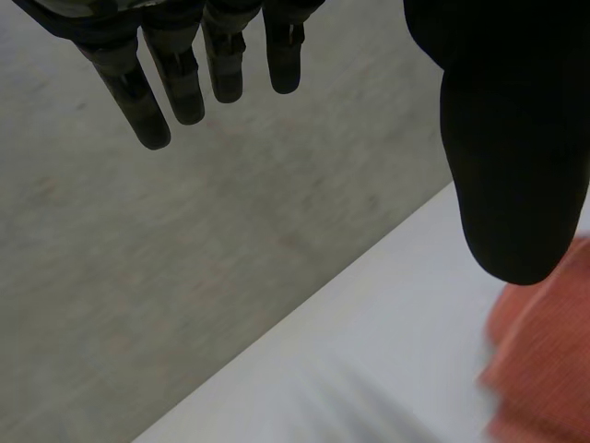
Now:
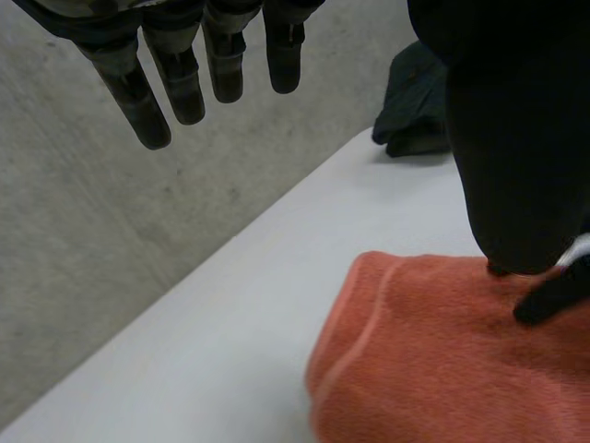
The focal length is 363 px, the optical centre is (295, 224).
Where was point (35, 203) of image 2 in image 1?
[195, 215]
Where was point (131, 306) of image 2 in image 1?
[271, 313]
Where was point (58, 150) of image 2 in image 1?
[213, 169]
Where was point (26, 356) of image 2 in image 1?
[186, 349]
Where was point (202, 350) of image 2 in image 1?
[336, 359]
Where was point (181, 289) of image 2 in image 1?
[316, 299]
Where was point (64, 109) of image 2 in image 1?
[219, 133]
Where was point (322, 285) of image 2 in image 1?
[470, 298]
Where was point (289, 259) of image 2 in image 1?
[429, 270]
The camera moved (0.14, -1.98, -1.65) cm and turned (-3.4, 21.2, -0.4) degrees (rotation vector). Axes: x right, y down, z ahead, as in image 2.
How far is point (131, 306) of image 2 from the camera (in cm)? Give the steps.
Match in image 1: (271, 313)
Lens distortion: small
Corrected for the turn = (271, 313) rotated by (3.4, -21.2, 0.4) degrees = (127, 297)
Disparity in y = 297 - 306 = -9 px, too small to triangulate
Estimated depth ≈ 62.6 cm
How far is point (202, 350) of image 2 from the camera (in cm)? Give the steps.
Match in image 1: (336, 359)
Lens distortion: small
Corrected for the turn = (336, 359) rotated by (3.4, -21.2, 0.4) degrees = (199, 338)
Disparity in y = 338 - 350 = -12 px
Pixels from centre = 338 - 224 = 114 px
Depth = (focal length · move down - pixels from centre · move ahead) / disparity = (363 · (-1.98) - 114 · (-1.65)) / (-12) = (-718.74 - (-188.1)) / (-12) = -530.64 / (-12) = 44.2 cm
